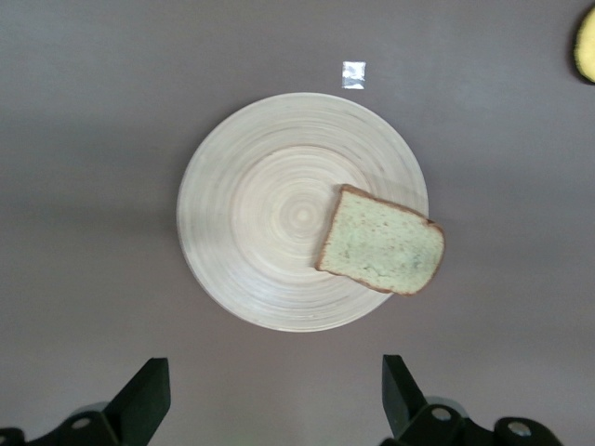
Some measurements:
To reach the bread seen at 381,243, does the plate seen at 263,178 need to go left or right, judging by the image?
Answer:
Right.
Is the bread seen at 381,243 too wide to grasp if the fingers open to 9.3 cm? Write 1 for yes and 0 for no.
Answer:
1
